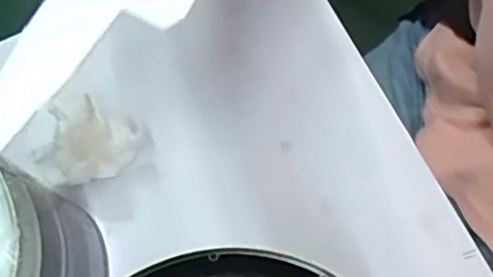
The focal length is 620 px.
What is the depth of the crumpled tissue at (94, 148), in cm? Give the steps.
Edges: (32, 150), (142, 150)
Real span: about 6.1 cm
Span in pixels = 142 - 32 = 110 px
Distance from the camera = focal length * real span / span in pixels = 620 * 6.1 / 110 = 34.4 cm
